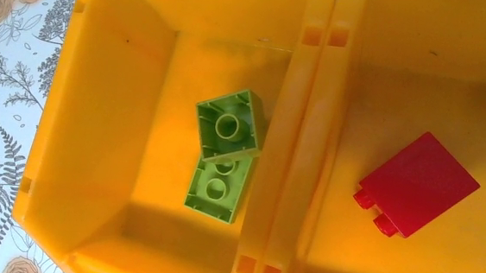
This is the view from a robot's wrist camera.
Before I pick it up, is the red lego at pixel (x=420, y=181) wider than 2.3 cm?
Yes
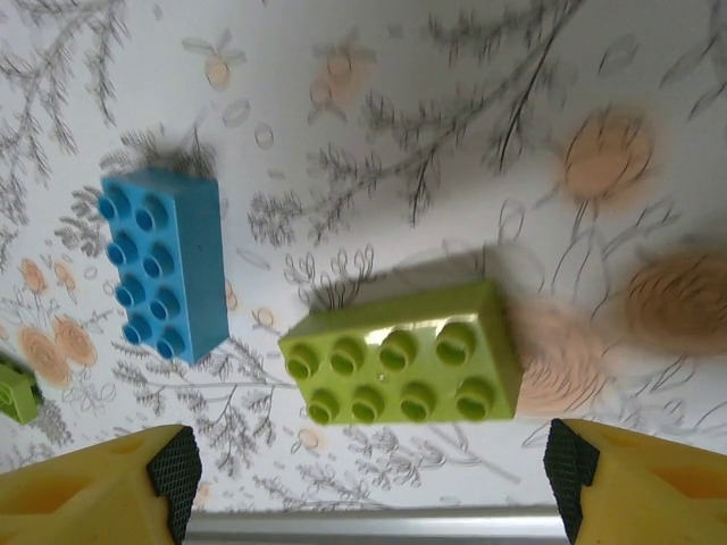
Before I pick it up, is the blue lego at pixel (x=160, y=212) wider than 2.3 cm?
Yes
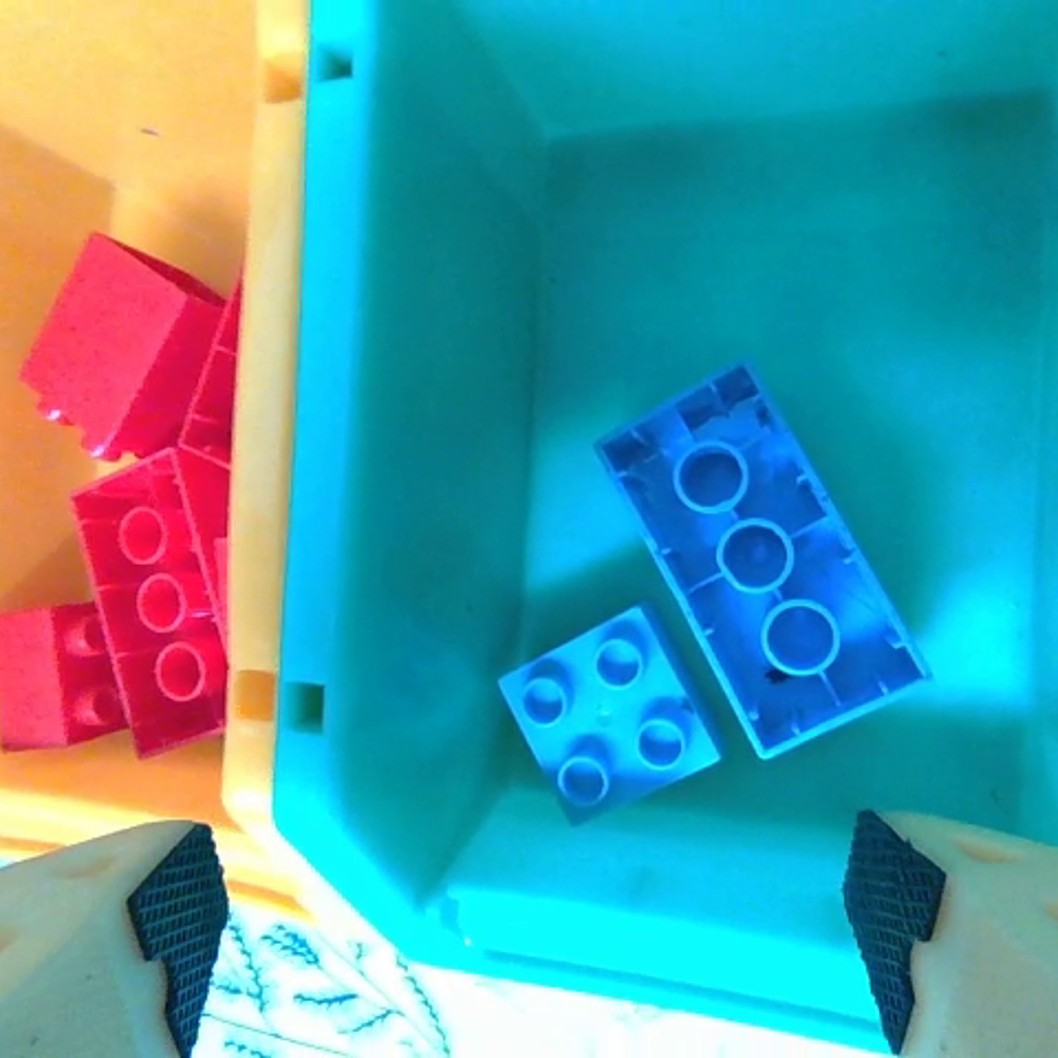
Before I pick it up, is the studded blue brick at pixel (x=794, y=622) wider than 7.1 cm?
No
